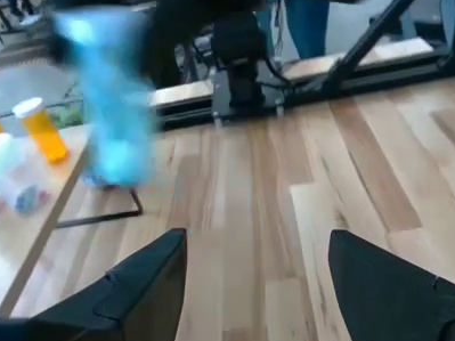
Homework: in the wrist camera image, how far above or below the gripper axis is the translucent orange bottle at (30, 112)?
2 mm up
Estimate how far the translucent orange bottle at (30, 112) sits to the left or right of the gripper tips.
A: 195 mm right B: 195 mm left
B
What is the distance between the camera and the translucent orange bottle at (30, 112)?
A: 614 mm B: 335 mm C: 183 mm D: 100 mm
B
